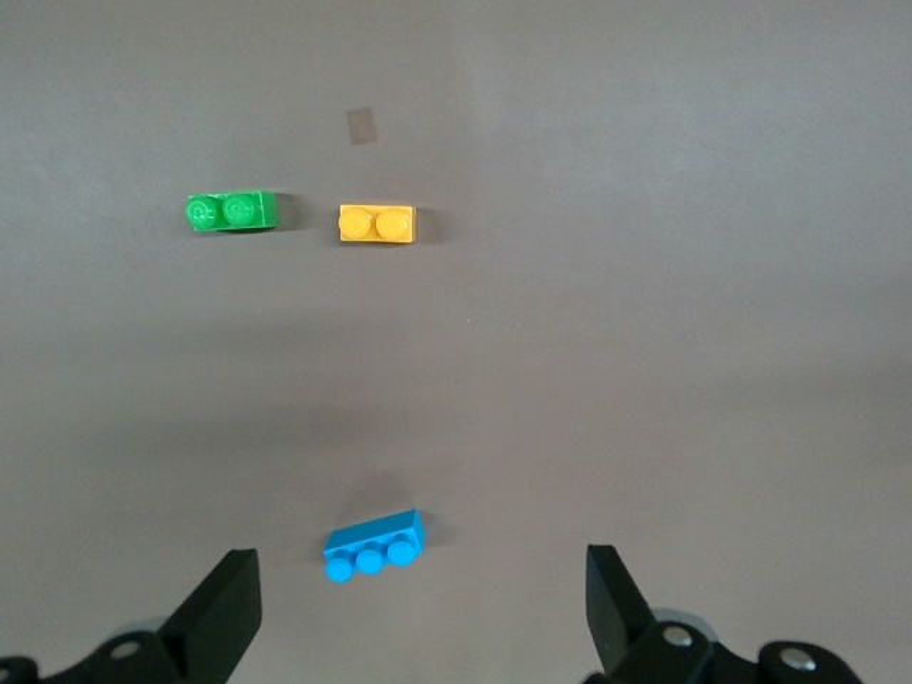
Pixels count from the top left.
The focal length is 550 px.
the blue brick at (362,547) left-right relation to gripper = Left.
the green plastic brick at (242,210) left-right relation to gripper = Left.
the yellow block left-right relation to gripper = Left.
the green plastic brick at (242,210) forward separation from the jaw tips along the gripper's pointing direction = 30.6 centimeters.
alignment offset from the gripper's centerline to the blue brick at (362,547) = Left: 8.8 centimeters / down: 17.0 centimeters.
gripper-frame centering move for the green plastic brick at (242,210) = Left: 17.0 centimeters / up: 15.0 centimeters.
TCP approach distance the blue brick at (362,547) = 37.1 centimeters.
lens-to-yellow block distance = 46.8 centimeters.
